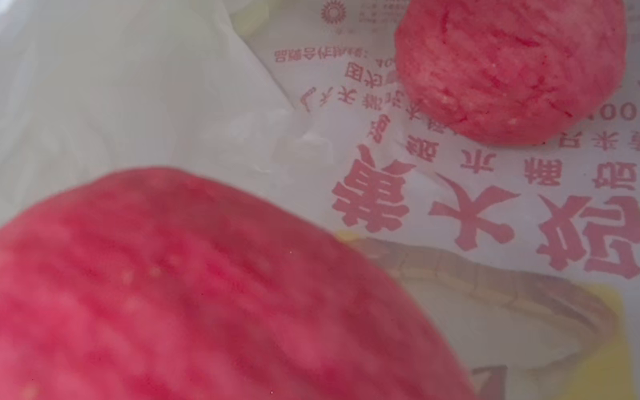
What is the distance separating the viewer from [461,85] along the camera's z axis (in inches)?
8.00

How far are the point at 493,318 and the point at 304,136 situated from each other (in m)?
0.09

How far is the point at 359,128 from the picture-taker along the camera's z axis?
23.3cm

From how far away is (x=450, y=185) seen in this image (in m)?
0.22

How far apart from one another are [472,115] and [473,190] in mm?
28

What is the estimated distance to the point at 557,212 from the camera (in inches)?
8.70

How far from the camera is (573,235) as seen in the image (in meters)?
0.22

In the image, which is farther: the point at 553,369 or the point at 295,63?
the point at 295,63

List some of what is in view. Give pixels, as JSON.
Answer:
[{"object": "apple", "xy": [172, 375]}]

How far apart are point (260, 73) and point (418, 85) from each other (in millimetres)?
70

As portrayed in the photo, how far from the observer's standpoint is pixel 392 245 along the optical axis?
0.21 meters

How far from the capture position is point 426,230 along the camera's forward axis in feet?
0.71

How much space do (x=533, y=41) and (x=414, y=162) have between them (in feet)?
0.19

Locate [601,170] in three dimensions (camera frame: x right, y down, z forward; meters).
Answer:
(0.097, -0.012, 0.227)

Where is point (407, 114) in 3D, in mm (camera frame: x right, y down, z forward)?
(33, -34, 236)

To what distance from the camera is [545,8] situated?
19.1cm
